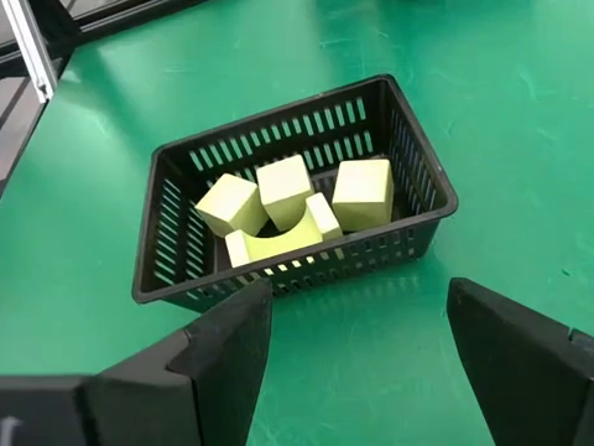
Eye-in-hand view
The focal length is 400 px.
Lateral offset direction of the pale yellow cube @ (229, 208) relative to the TCP: left or right? Reply in plain English. Answer: Left!
Relative to the gripper, how far over to the left or right is the pale yellow bar block @ (282, 177)? In cm, please. Reply in plain English. Answer: Estimate: 3.4cm left.
How far ahead, along the approach direction, is the pale yellow bar block @ (282, 177) from the gripper fingers? In cm, please. Reply in plain English. Answer: The pale yellow bar block @ (282, 177) is 12.9cm ahead.
